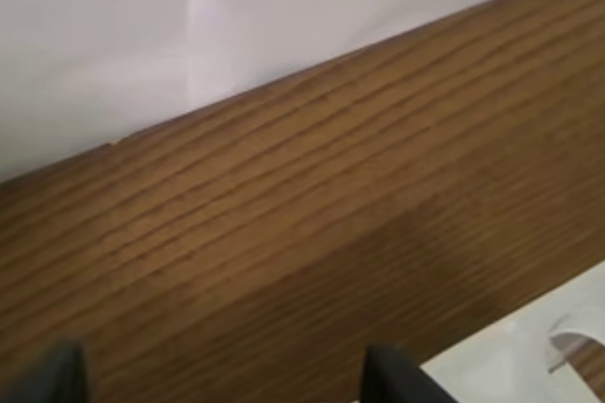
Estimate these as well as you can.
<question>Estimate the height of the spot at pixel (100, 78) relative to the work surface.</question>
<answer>3.6 centimeters</answer>
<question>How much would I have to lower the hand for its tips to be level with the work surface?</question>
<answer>11.1 centimeters</answer>
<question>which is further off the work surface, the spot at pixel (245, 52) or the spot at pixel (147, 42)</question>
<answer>the spot at pixel (147, 42)</answer>
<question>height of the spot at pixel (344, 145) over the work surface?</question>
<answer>0.0 centimeters</answer>
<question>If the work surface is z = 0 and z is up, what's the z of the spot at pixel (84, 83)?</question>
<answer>3.6 centimeters</answer>
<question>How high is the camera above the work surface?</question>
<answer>20.8 centimeters</answer>
